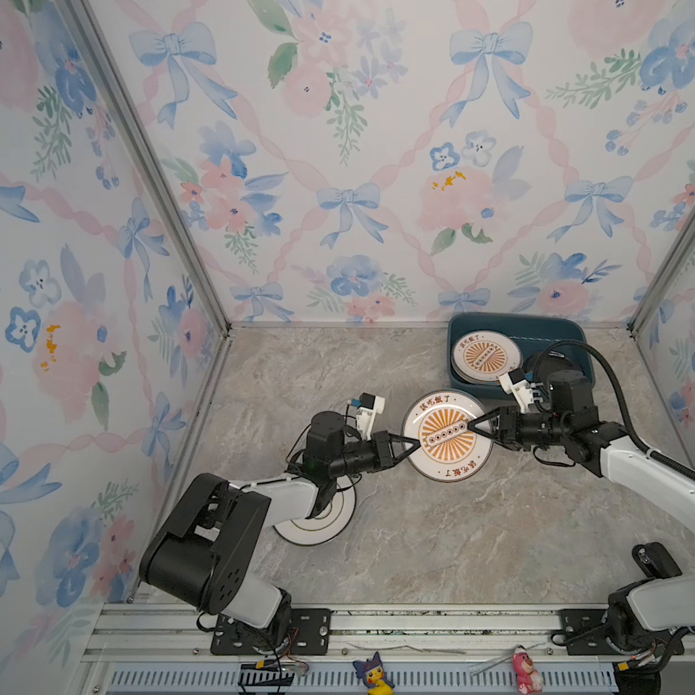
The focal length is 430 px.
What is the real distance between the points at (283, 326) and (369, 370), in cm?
30.3
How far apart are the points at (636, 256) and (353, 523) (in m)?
0.941
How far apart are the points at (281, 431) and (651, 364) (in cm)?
101.0
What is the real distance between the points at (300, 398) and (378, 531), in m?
0.390
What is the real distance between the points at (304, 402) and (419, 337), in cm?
36.3
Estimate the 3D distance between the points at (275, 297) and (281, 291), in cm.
3.1
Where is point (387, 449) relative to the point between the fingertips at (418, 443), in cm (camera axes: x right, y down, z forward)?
-5.8, 0.0, -6.4
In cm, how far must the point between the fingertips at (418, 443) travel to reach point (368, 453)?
11.6
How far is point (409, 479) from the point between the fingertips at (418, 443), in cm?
13.6
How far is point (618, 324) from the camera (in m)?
1.270
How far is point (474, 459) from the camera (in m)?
0.827
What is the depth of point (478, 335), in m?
1.164
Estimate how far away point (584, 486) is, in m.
0.932
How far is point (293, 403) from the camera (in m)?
1.066
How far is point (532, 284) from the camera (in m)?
1.170
